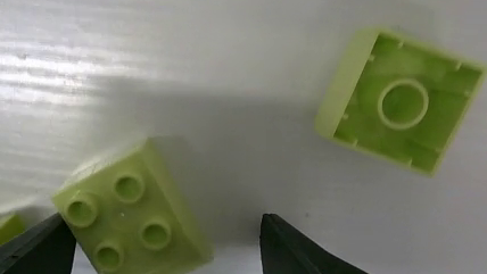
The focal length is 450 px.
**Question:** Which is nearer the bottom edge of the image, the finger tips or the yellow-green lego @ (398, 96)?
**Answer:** the finger tips

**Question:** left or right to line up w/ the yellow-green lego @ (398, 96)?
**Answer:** right

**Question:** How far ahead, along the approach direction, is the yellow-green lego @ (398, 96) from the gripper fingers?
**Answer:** 0.010m

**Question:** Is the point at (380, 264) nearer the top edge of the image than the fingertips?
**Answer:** no

